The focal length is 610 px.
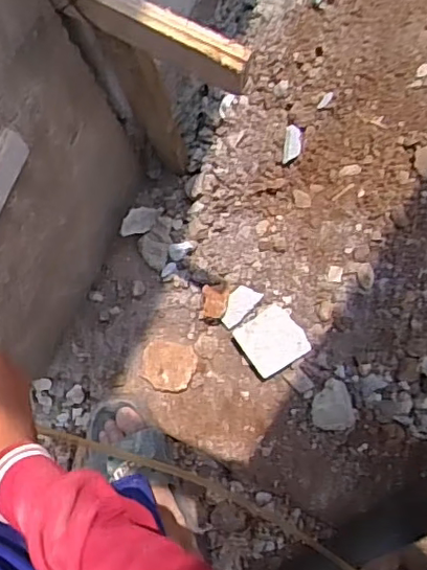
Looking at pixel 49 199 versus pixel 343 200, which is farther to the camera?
pixel 343 200

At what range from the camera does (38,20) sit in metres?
0.42

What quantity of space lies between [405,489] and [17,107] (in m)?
0.63

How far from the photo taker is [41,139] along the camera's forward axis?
0.49 m

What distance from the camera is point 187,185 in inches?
30.94

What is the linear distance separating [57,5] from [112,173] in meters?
0.26

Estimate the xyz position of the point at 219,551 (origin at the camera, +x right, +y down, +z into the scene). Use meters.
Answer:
(0.008, 0.347, 0.756)

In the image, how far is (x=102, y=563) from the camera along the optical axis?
0.33 m

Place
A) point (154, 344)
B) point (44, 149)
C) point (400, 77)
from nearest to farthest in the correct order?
point (44, 149)
point (400, 77)
point (154, 344)

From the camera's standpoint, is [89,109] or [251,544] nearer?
[89,109]

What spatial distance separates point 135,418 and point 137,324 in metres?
0.12

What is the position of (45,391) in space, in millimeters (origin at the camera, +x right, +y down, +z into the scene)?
(-239, 152, 832)

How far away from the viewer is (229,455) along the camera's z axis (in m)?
0.78

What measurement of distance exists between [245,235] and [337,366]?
0.20 m

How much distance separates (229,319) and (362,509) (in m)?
0.29

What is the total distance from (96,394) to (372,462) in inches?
14.43

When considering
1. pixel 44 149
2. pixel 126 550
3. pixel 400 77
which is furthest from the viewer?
pixel 400 77

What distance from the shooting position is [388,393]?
2.510 feet

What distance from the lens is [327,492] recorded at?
76.6 centimetres

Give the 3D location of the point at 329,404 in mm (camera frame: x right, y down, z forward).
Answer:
(140, 148, 747)

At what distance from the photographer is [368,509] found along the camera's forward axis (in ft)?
2.44

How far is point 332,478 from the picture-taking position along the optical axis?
2.525 feet

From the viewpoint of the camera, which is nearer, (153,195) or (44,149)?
(44,149)
